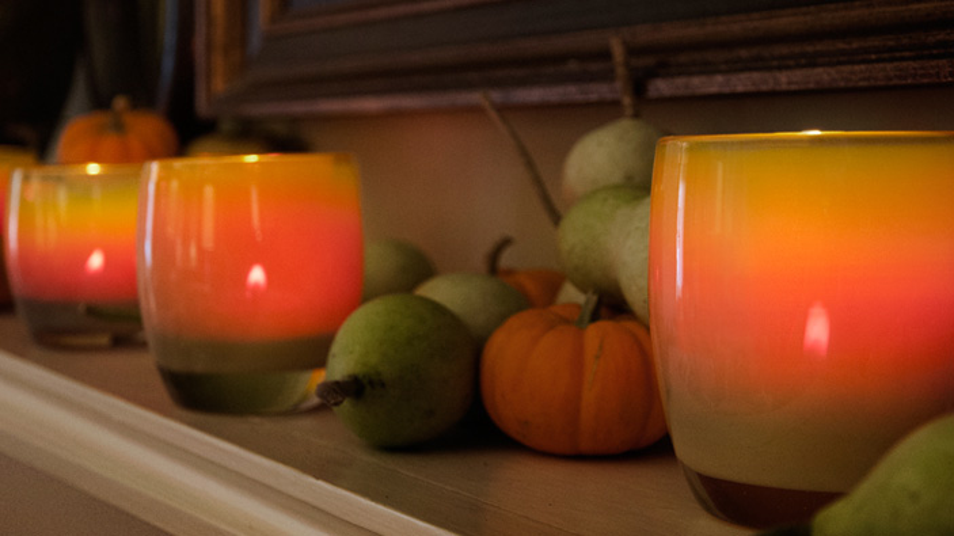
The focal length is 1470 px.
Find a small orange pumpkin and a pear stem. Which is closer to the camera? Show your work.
Small orange pumpkin: pixel (573, 381), depth: about 50.3 cm
Pear stem: pixel (523, 159), depth: about 65.8 cm
Compare the depths: 50.3 < 65.8
Answer: small orange pumpkin
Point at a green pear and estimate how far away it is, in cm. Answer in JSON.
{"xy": [401, 371], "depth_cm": 51.1}
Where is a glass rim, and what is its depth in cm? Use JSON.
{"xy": [247, 159], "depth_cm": 56.3}
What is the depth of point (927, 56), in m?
0.530
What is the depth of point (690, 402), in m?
0.438
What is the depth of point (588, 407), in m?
0.502
